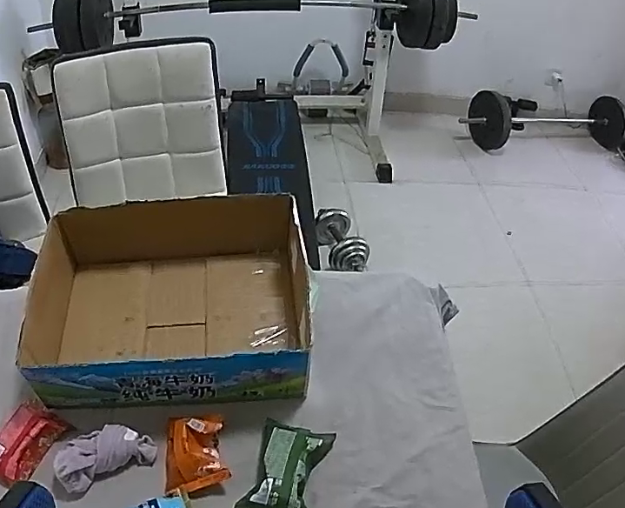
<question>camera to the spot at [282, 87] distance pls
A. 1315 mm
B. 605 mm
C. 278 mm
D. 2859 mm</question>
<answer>D.</answer>
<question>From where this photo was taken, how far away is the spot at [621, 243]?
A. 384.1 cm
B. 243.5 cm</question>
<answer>B.</answer>
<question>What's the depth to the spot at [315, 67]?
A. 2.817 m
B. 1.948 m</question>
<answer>A.</answer>
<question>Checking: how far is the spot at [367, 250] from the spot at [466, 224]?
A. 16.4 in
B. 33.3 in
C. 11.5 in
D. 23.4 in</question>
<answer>D.</answer>
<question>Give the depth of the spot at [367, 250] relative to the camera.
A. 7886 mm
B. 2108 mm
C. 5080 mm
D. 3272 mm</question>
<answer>B.</answer>
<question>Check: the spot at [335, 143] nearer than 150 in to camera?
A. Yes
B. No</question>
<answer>A.</answer>
